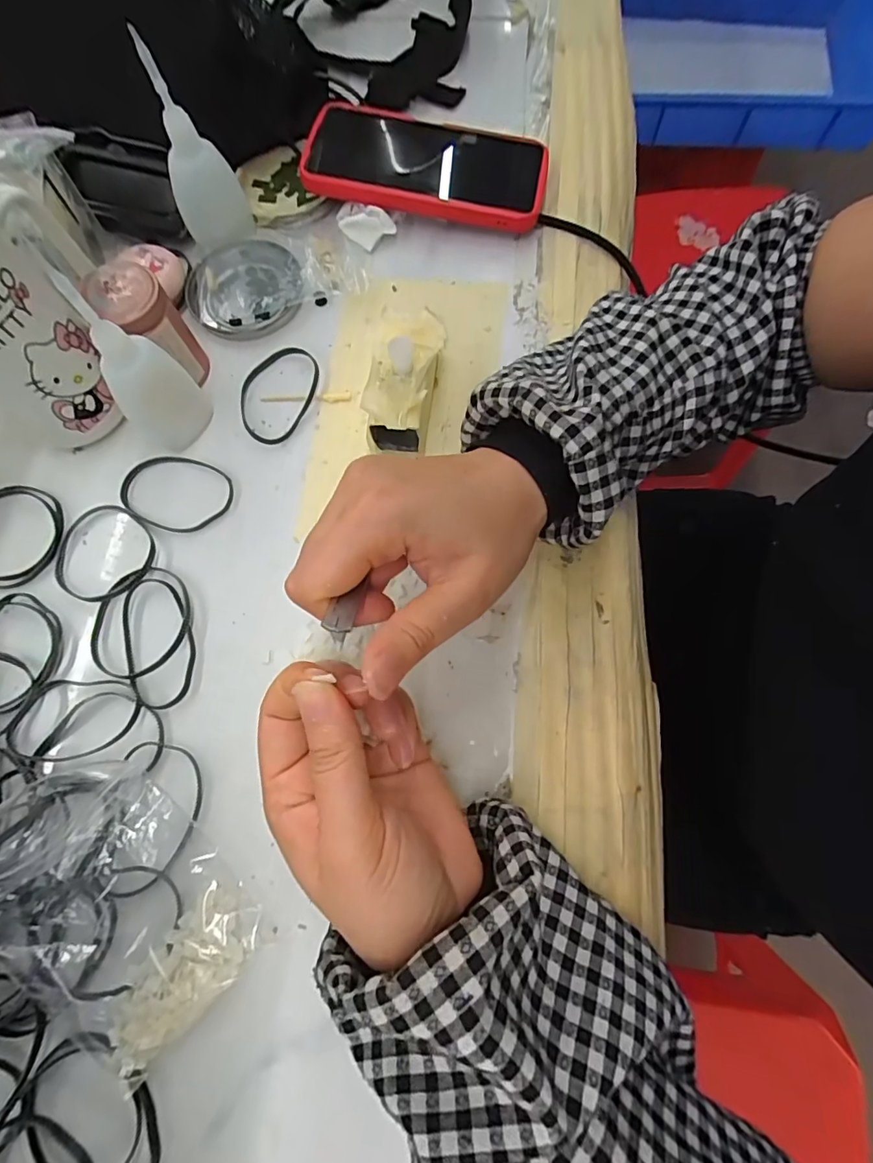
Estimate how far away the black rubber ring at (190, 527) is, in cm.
31.1
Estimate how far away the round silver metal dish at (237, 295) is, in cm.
35.1
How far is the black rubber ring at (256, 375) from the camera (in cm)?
32.9
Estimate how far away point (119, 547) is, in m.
0.29
